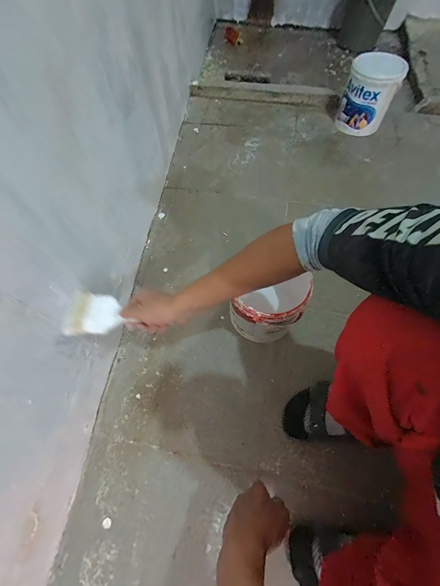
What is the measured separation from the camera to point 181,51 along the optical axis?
104.2cm

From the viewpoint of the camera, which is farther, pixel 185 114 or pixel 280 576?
pixel 185 114

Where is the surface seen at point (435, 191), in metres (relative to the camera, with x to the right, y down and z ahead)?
(0.845, -0.400, 1.031)

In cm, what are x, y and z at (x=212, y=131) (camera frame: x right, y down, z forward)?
(-3.1, -64.8, 105.6)

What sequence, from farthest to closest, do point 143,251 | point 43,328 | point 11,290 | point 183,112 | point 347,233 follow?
1. point 183,112
2. point 143,251
3. point 43,328
4. point 11,290
5. point 347,233

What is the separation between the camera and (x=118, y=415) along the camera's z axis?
24.22 inches

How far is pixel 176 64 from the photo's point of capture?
3.279 feet

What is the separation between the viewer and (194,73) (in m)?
1.261

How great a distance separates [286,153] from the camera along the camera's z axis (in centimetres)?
100.4

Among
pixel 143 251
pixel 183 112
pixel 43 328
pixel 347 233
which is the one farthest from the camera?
pixel 183 112

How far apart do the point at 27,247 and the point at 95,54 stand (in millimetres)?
404

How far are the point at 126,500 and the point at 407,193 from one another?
134.4cm

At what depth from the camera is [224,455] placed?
572mm

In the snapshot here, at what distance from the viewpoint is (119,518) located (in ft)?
1.716

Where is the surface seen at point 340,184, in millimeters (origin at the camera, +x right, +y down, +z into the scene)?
(471, -423, 1026)

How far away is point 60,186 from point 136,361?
1.405 ft

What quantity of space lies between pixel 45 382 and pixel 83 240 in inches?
10.21

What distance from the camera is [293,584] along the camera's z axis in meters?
0.481

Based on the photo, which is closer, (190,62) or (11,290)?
(11,290)

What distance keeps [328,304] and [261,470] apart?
0.425 meters

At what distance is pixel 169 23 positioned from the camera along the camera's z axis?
0.883 meters

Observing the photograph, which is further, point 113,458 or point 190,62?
point 190,62

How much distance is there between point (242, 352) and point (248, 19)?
2.112 metres
